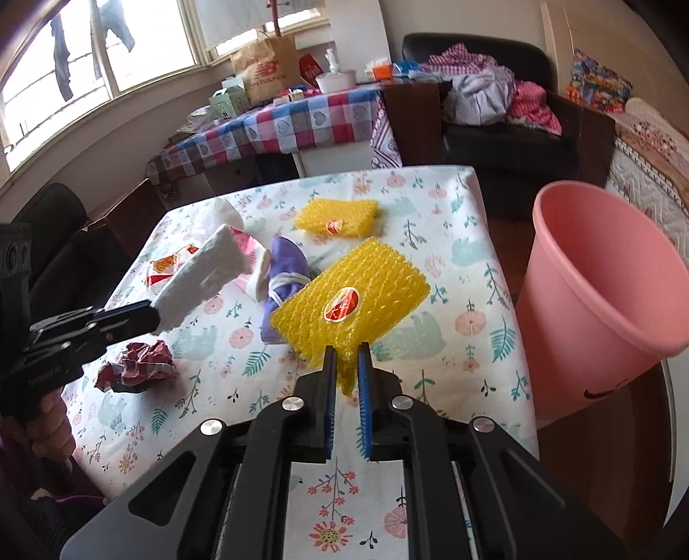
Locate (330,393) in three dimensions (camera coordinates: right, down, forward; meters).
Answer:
(-0.005, 0.038, 0.088)

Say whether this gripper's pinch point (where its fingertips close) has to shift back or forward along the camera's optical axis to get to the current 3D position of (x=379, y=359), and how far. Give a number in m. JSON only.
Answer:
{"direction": "forward", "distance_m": 0.044}

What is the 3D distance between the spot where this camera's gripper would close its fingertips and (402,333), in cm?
6.6

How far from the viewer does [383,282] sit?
0.128 meters

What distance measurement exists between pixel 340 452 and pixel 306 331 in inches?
3.04

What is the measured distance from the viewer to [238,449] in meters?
0.062

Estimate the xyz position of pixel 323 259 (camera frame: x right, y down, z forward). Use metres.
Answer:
(-0.021, -0.023, 0.252)

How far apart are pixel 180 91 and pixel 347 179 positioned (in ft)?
5.652

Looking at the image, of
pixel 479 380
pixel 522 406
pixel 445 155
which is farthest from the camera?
pixel 445 155

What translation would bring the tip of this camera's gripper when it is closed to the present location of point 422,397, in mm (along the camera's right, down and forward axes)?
(46, 33, 18)

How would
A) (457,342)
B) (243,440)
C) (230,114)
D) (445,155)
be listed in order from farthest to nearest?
(230,114)
(445,155)
(457,342)
(243,440)

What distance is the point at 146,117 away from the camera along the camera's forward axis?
968mm

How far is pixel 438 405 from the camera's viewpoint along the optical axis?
0.462ft

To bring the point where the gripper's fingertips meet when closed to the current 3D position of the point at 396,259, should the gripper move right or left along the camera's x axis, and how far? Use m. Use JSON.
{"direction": "right", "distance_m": 0.025}

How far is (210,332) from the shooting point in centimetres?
21.8

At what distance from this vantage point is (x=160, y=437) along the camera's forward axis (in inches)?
5.84

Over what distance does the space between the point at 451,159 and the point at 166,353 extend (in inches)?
36.40

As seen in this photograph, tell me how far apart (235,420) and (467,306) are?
0.187 meters

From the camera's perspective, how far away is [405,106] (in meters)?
0.713

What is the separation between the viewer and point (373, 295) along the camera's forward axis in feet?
0.408

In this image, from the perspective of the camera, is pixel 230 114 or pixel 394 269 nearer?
pixel 394 269

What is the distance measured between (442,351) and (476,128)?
93.0cm

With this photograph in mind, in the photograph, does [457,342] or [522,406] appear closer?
[522,406]

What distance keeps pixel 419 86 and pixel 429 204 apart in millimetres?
670

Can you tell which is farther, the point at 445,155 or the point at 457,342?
the point at 445,155

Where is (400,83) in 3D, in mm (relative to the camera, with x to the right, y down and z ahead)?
(176, -646, 665)

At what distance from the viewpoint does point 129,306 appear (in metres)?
0.139
